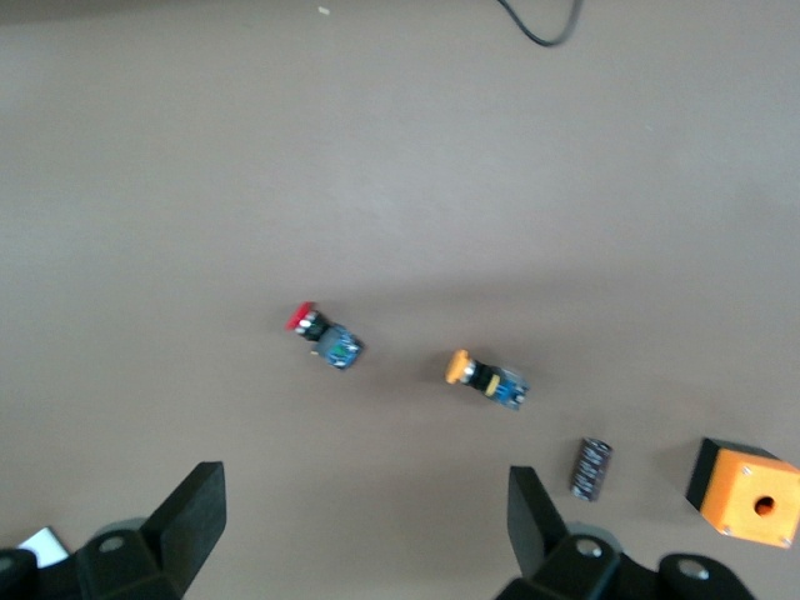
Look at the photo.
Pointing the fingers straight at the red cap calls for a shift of 9 cm left and 1 cm up.
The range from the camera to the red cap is 51 cm.
